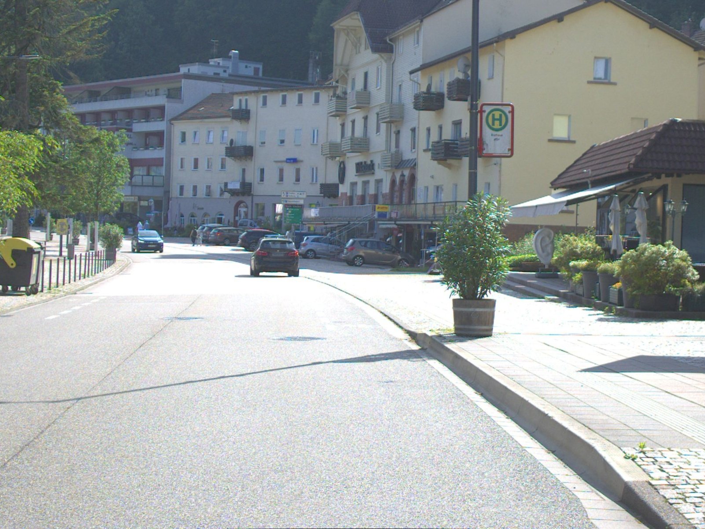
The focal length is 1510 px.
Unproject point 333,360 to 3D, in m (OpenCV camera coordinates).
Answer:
(-0.23, 1.17, 18.51)

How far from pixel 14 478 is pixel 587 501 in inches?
142

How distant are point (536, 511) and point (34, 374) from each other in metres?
9.43

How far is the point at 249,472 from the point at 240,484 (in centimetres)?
47

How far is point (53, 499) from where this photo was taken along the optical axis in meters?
8.77

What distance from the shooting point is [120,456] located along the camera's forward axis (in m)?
10.5

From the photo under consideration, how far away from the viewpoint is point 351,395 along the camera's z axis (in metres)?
14.4

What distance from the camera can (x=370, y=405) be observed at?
13.7 metres

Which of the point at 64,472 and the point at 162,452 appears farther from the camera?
the point at 162,452

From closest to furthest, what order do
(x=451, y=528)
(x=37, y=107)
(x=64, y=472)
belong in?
1. (x=451, y=528)
2. (x=64, y=472)
3. (x=37, y=107)

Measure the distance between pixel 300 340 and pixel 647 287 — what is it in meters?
9.52

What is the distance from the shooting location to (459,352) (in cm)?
1856

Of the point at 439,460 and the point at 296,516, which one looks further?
the point at 439,460

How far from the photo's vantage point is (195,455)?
417 inches

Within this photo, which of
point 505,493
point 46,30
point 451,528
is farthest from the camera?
point 46,30

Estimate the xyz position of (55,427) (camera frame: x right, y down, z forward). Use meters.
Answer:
(-2.38, 1.30, 12.09)

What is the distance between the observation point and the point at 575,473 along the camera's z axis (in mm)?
9855

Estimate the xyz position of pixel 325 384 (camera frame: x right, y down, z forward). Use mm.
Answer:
(-273, 1216, 15394)

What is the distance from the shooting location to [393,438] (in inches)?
449

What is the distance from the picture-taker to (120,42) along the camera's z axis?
246ft

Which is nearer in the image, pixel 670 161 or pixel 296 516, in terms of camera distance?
pixel 296 516

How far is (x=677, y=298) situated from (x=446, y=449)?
59.5 feet

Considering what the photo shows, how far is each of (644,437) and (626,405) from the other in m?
2.15
